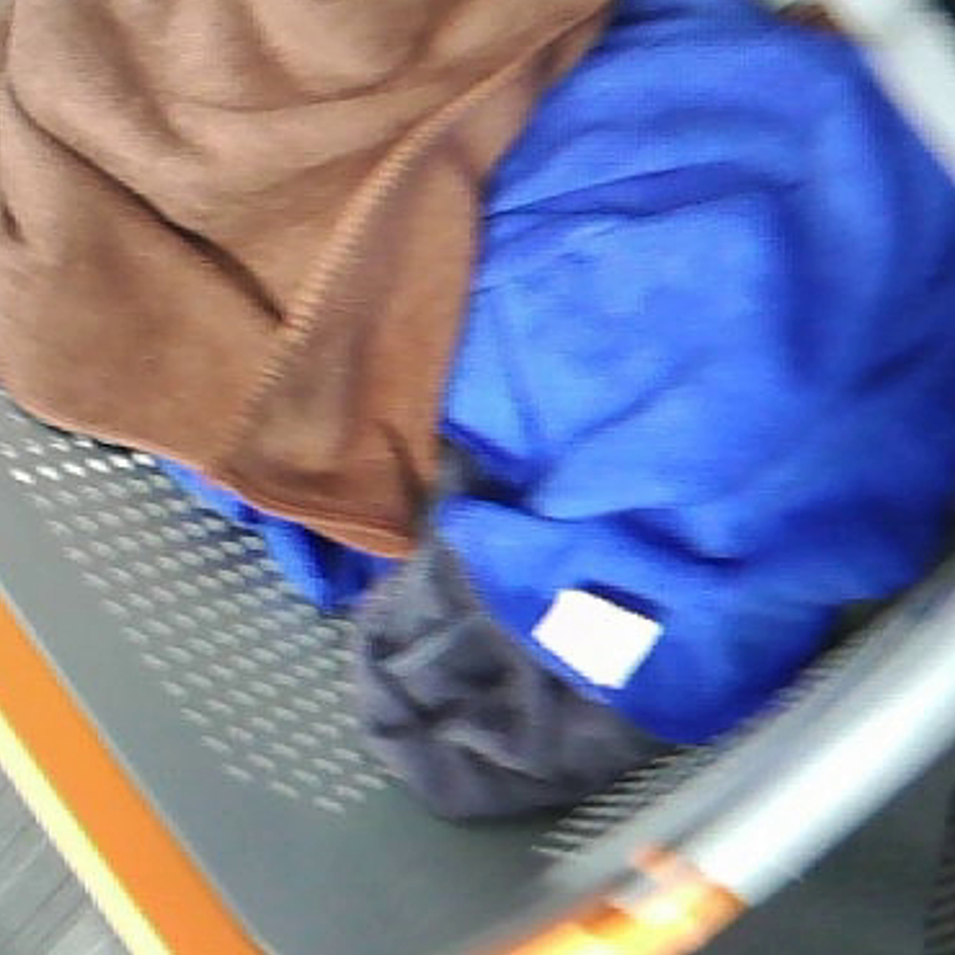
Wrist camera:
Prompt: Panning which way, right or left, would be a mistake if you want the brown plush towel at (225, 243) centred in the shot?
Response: Right.

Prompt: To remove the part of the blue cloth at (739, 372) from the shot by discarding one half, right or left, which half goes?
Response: Right.

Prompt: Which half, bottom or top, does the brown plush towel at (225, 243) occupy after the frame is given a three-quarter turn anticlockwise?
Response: Top.

